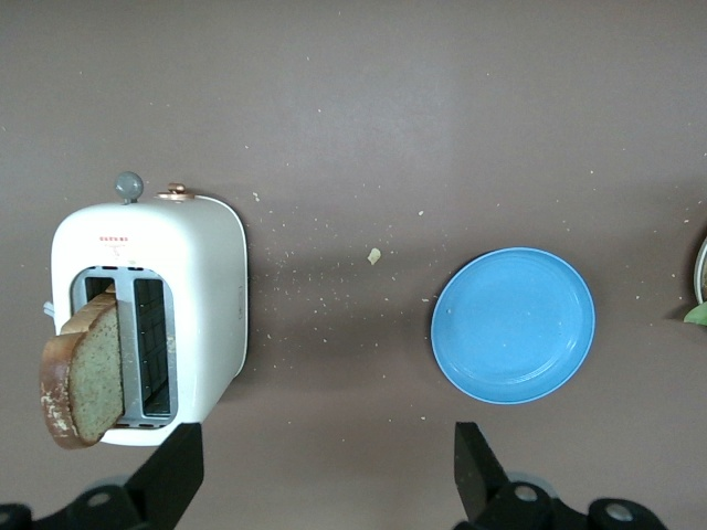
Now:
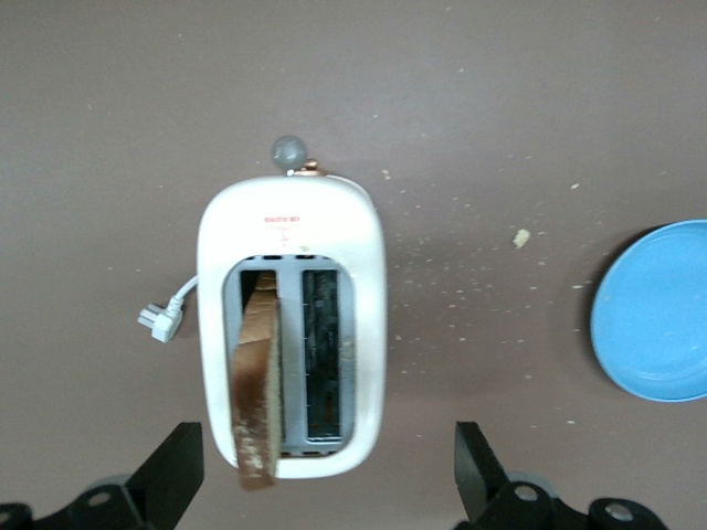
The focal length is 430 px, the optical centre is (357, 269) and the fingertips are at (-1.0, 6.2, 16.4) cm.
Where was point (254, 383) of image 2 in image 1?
[58, 365]
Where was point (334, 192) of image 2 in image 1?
[157, 219]
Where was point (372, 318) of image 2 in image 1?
[190, 319]
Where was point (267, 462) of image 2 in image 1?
[72, 425]
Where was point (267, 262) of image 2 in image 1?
[106, 271]
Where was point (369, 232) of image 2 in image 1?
[186, 251]
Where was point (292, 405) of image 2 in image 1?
[130, 386]
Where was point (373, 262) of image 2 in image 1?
[191, 275]
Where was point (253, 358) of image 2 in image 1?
[62, 345]
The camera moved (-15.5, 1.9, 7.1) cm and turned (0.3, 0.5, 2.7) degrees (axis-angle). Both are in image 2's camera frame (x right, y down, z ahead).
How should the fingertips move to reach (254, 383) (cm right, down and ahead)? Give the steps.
In image 1: (58, 365)
Lens distortion: small
Corrected for the turn = (58, 365) rotated by (-0.3, -0.5, -2.7) degrees = (57, 382)
Parallax in x = 57 - 254 = -197 px
Pixels from centre = 57 - 357 = -300 px
Depth = (focal length · move right - pixels from centre · move ahead) / parallax = (430 · (-15.5) - (-300) · 7.1) / (-197) = (-6665 - (-2130)) / (-197) = -4535 / (-197) = 23.0 cm
Right of the camera = (x - centre x) · depth / focal length = (254 - 357) · 23.0 / 430 = -5.5 cm
Down from the camera = (y - centre y) · depth / focal length = (383 - 269) · 23.0 / 430 = 6.1 cm
From the fingertips = (right, down, depth) - fingertips = (-5.5, 6.1, 23.0) - (-1.0, 6.2, 16.4) = (-4.5, -0.1, 6.6) cm
If I closed now, would that point be between the fingertips? no
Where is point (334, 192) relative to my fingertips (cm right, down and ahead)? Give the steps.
In image 1: (157, 219)
Lens distortion: small
Corrected for the turn = (157, 219) rotated by (-0.3, -0.5, -2.7) degrees = (150, 231)
Parallax in x = 150 - 334 = -184 px
Pixels from centre = 150 - 357 = -207 px
Depth = (focal length · move right - pixels from centre · move ahead) / parallax = (430 · (-15.5) - (-207) · 7.1) / (-184) = (-6665 - (-1469.7)) / (-184) = -5195.3 / (-184) = 28.2 cm
Right of the camera = (x - centre x) · depth / focal length = (334 - 357) · 28.2 / 430 = -1.5 cm
Down from the camera = (y - centre y) · depth / focal length = (192 - 269) · 28.2 / 430 = -5.0 cm
From the fingertips = (right, down, depth) - fingertips = (-1.5, -5.0, 28.2) - (-1.0, 6.2, 16.4) = (-0.5, -11.2, 11.8) cm
If I closed now, would that point be between the fingertips? no
